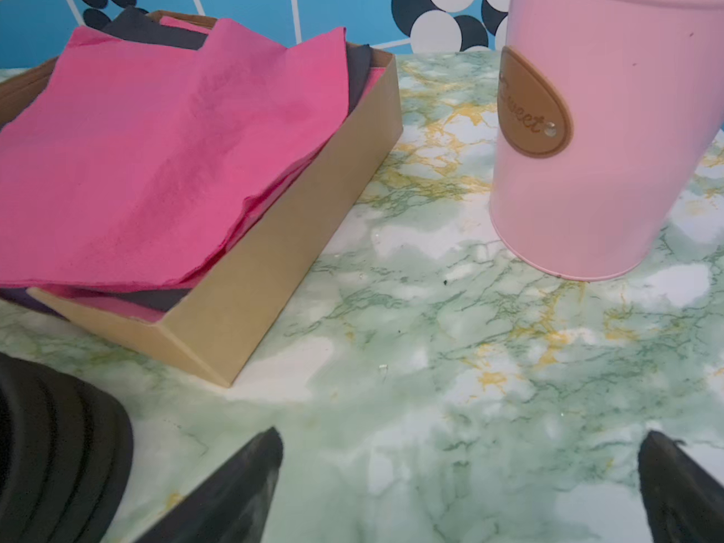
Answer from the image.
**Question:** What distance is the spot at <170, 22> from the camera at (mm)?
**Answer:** It's about 319 mm away.

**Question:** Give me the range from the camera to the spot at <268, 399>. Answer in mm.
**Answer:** I'd say 189 mm.

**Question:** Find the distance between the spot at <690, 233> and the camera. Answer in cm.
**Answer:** 18.8 cm or so.

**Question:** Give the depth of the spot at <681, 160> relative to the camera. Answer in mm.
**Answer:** Roughly 124 mm.

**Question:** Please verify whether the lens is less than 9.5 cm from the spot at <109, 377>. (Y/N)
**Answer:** N

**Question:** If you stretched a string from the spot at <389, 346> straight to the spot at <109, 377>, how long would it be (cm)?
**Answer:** About 13.0 cm, straight-line.

